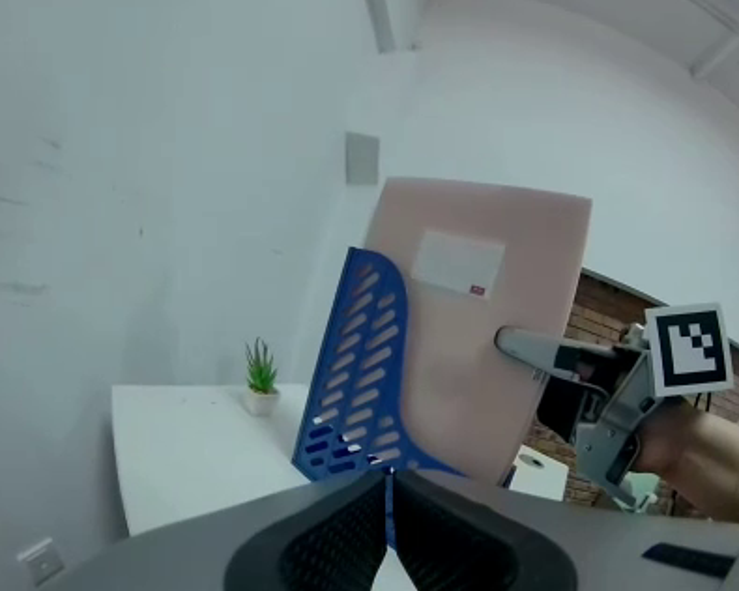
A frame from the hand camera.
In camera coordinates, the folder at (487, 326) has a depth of 25.0 cm.
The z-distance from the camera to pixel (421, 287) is 29.2 cm.
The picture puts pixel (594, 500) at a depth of 101.9 cm.
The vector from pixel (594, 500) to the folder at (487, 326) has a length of 170.9 cm.
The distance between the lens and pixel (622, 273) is 101.6 cm.
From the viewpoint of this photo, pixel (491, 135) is 117.3 cm away.
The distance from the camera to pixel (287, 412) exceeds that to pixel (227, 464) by 19.0 cm.
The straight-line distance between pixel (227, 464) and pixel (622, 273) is 153.8 cm.
